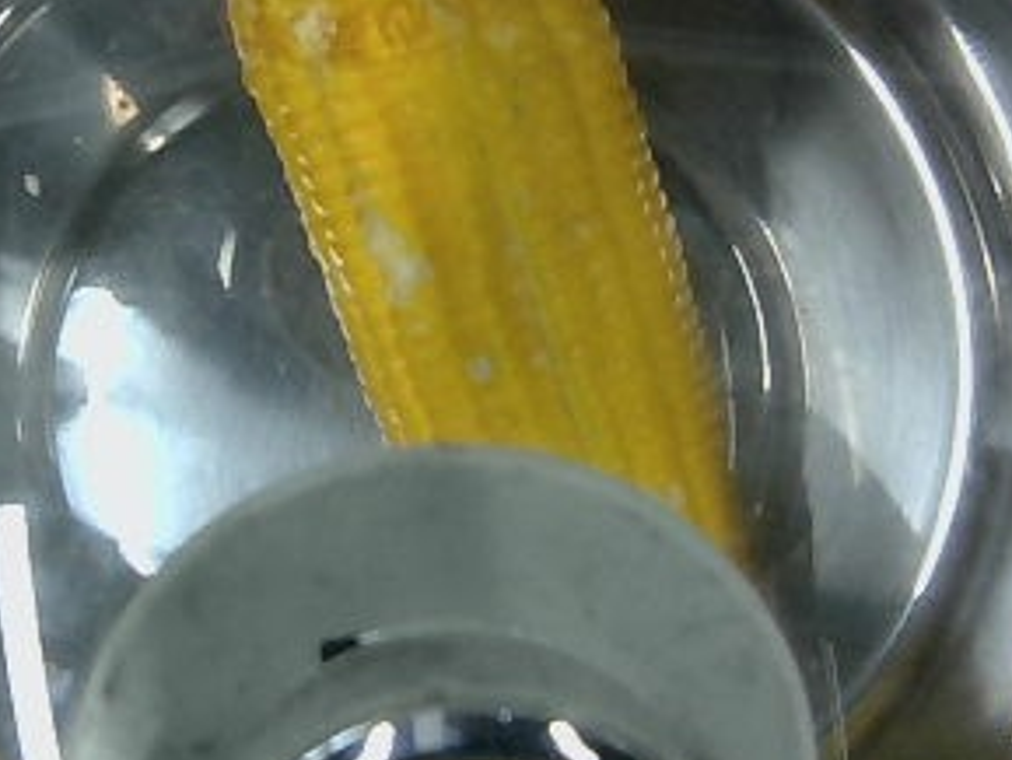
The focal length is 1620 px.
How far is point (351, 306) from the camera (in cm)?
23.3
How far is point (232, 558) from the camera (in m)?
0.15
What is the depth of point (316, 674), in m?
0.14
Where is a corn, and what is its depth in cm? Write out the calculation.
Position in the image: (428, 47)
Endpoints: (320, 262), (648, 161)
Apparent span = √((648 − 320)² + (262 − 161)²) = 343 px
True span ≈ 4.9 cm
Distance = focal length × true span ÷ apparent span = 1620 × 4.9 ÷ 343 = 23.1 cm
